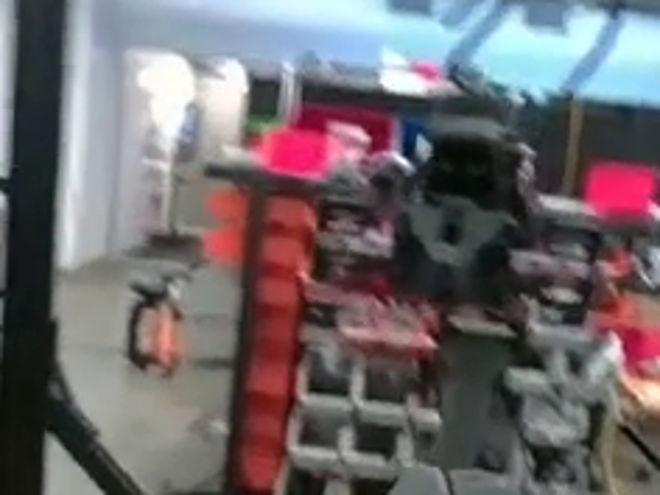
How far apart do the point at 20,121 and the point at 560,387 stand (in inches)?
79.24

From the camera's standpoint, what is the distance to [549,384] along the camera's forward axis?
8.094 ft

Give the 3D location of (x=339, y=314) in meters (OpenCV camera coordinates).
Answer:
(0.027, 0.183, 2.413)

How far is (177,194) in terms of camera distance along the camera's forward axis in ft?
17.03

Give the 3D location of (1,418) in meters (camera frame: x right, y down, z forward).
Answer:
(-0.266, 0.139, 0.730)

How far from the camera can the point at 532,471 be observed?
8.228 ft

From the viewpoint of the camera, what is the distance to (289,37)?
5.28 m

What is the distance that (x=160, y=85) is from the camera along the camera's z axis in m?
5.18

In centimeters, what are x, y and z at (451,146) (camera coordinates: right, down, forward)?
(8.0, -6.4, 60.5)

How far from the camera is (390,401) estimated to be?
7.757 ft

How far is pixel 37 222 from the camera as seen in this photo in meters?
0.72

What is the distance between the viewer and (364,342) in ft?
7.75

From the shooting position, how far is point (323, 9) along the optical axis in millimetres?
5289
